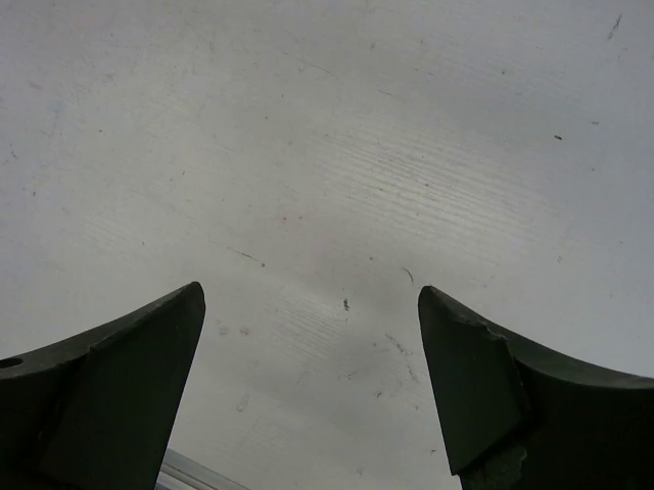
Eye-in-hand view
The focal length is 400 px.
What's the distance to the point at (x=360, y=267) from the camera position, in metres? The point at (x=360, y=267) sits about 0.262 metres away.
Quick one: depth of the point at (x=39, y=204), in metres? About 0.296 metres from the camera.
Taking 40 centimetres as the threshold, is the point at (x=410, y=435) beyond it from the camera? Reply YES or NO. NO
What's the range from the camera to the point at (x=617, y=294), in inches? The depth is 9.4 inches.
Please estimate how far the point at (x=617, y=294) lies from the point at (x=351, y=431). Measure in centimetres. 18.8 centimetres
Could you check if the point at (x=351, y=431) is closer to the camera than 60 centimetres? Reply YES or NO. YES
